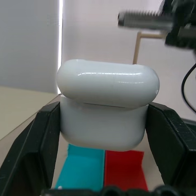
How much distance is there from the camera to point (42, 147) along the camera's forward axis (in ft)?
0.197

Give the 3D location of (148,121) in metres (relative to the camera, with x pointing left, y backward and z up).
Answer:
(-0.029, -0.095, -0.014)

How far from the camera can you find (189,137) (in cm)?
6.5

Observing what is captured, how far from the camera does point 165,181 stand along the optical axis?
0.072m

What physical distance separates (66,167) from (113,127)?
0.255m

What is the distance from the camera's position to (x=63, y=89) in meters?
0.079

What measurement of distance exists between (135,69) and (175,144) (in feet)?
0.120

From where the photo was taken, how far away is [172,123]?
71 mm

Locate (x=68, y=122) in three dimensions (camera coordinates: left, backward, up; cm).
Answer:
(1.7, -9.1, -1.4)

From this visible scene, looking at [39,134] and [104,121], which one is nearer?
[39,134]

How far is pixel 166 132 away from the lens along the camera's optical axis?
0.236ft

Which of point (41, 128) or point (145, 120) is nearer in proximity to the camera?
point (41, 128)

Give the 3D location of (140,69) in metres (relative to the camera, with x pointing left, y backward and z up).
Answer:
(-0.020, -0.078, 0.014)

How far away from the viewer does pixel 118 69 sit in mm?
78

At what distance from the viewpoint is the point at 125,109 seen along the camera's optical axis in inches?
3.45

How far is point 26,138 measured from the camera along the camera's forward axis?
0.063 meters

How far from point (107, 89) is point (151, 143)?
4.1 centimetres

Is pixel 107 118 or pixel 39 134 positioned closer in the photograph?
pixel 39 134

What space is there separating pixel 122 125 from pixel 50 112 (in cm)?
3.9

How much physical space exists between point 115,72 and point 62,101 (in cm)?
3.5
